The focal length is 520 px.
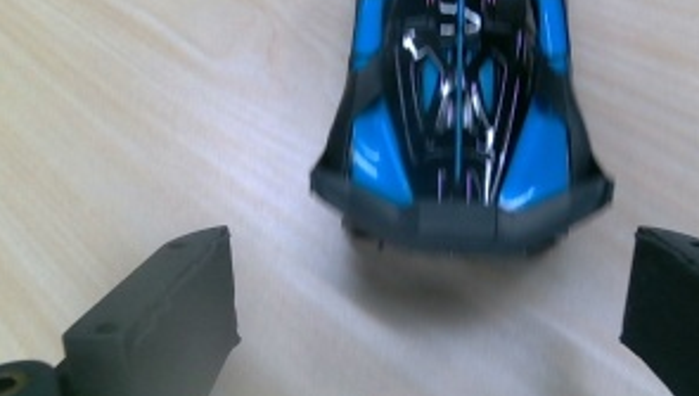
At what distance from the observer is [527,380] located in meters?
0.123

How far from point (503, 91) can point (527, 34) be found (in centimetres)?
1.7

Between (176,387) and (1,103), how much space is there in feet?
0.555

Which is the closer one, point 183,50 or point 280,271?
point 280,271

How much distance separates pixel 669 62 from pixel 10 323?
217 mm

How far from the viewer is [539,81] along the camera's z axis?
0.120 meters

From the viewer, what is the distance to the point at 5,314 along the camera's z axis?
155mm

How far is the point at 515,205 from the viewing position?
10.8cm

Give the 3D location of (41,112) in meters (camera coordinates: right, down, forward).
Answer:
(-0.109, -0.030, 0.192)

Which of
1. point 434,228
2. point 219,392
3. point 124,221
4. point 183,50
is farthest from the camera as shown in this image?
point 183,50

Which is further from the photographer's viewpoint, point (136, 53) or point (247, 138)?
point (136, 53)

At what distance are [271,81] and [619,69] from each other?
11.6 centimetres

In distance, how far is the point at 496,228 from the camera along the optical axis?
0.347 ft

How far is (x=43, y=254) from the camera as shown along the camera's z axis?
163mm

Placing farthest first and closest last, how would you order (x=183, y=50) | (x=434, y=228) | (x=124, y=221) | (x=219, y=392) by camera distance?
(x=183, y=50) → (x=124, y=221) → (x=219, y=392) → (x=434, y=228)

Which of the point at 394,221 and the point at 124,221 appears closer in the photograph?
the point at 394,221

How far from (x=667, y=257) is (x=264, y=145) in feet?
0.402

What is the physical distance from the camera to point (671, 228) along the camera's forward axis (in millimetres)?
136

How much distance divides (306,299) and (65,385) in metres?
0.081

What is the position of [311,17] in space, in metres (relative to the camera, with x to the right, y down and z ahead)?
(-0.014, -0.067, 0.195)

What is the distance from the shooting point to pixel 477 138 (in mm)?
115

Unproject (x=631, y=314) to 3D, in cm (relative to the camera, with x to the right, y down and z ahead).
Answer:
(5.2, 2.1, 9.1)

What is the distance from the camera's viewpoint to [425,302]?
13.7 centimetres
